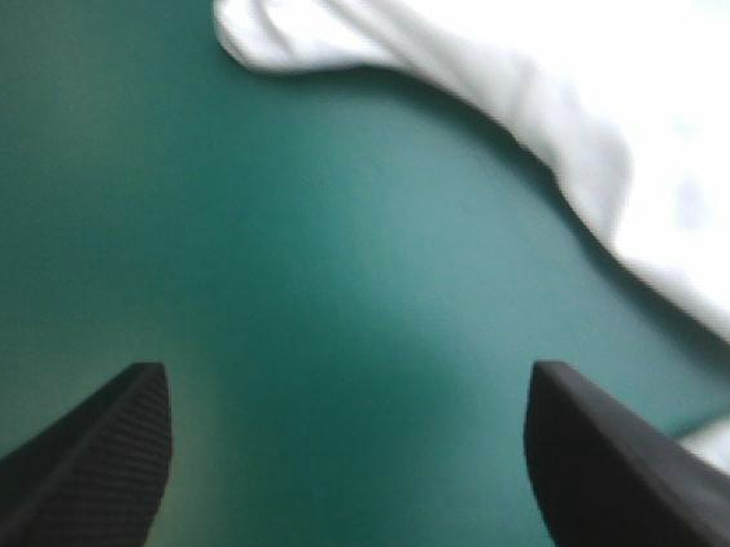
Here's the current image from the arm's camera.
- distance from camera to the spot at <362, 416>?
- Along the camera's viewing axis, the spot at <362, 416> is 11 inches out.
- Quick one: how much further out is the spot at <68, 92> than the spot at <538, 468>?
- Measured from the camera, the spot at <68, 92> sits behind the spot at <538, 468> by 7 inches.
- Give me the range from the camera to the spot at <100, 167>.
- The distance from the camera to the spot at <100, 167> comes out to 11 inches.
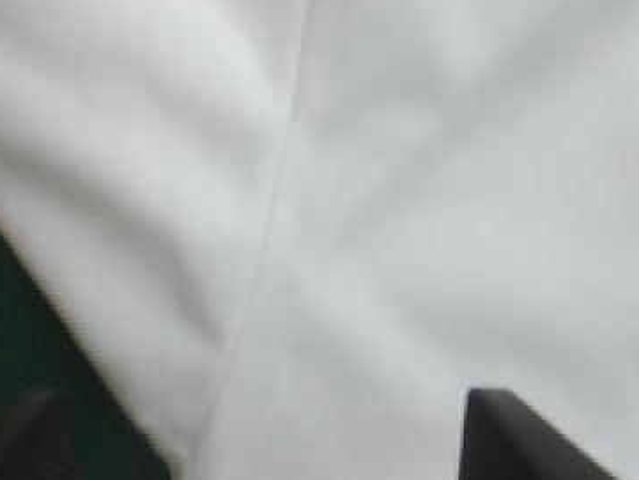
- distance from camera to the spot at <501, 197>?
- Along the camera's viewing axis, the spot at <501, 197> is 8 inches out.
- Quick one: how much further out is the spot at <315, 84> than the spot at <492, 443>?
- Measured from the camera, the spot at <315, 84> sits behind the spot at <492, 443> by 3 inches.
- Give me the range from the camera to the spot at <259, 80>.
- The distance from the camera to the spot at <259, 80> comes out to 7 inches.
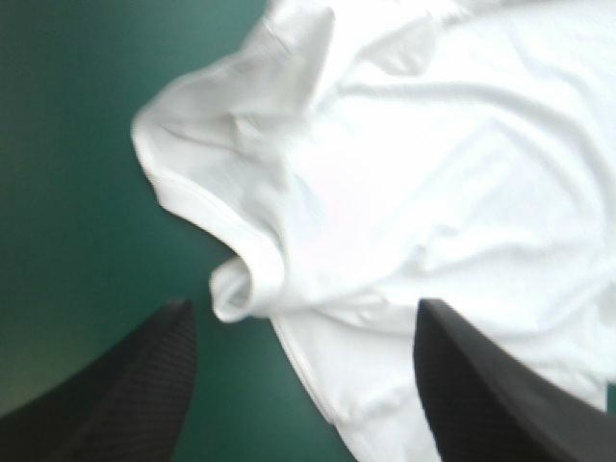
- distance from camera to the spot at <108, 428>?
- Along the camera's viewing axis, the spot at <108, 428> is 3 inches out.
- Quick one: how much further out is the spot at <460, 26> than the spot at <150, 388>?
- Measured from the camera, the spot at <460, 26> sits behind the spot at <150, 388> by 11 inches.
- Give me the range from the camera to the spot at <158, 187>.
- The distance from the camera to the spot at <158, 187> comes out to 13 inches.
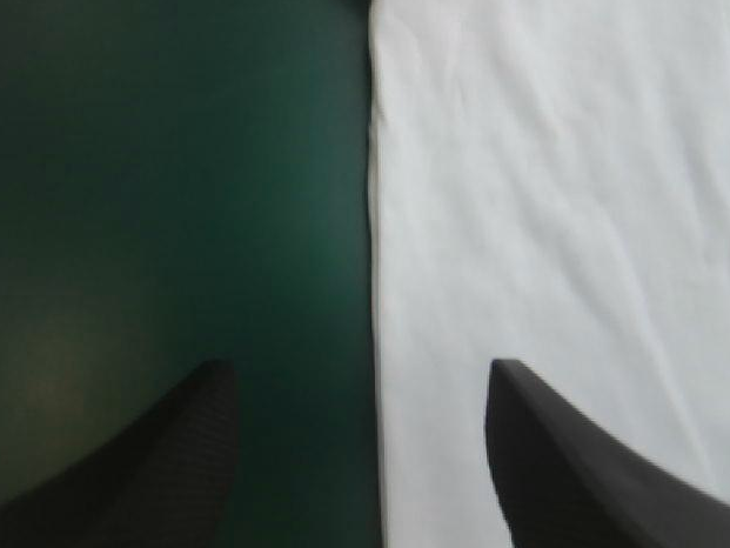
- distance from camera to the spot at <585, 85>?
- Along the camera's viewing axis, the spot at <585, 85> is 7 inches out.
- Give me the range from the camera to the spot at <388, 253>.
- The distance from the camera to the spot at <388, 253> comes out to 7 inches.
